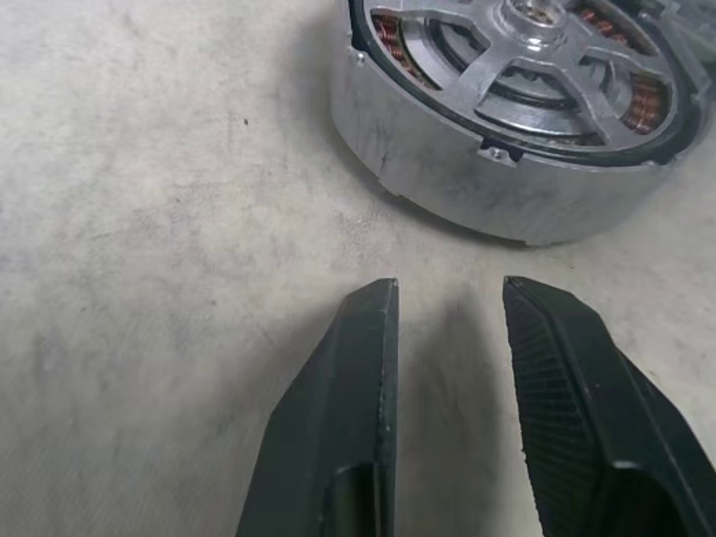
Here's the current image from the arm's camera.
| the spot at pixel (332,112) depth (from camera) (meters) | 0.122 |
| range to the spot at pixel (638,284) (meters) | 0.119 |
| estimated depth of the spot at pixel (333,300) (meters) | 0.104 |
| sensor-to-spot at pixel (439,259) distance (meters) | 0.114 |
| est. distance the spot at pixel (638,284) to the spot at pixel (439,259) (meters) | 0.047 |
